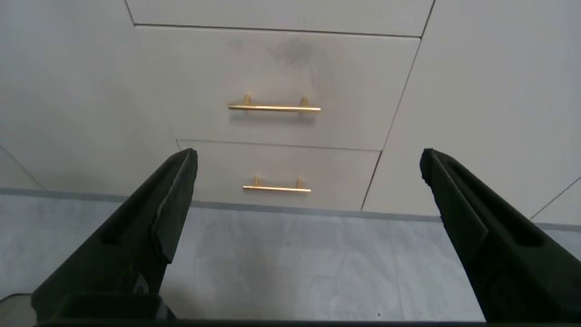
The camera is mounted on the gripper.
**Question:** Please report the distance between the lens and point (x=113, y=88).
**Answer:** 52.3 cm

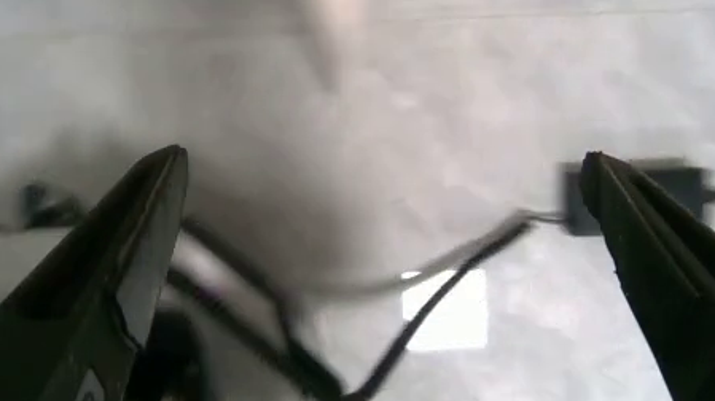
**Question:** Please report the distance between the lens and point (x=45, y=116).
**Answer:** 79.4 cm

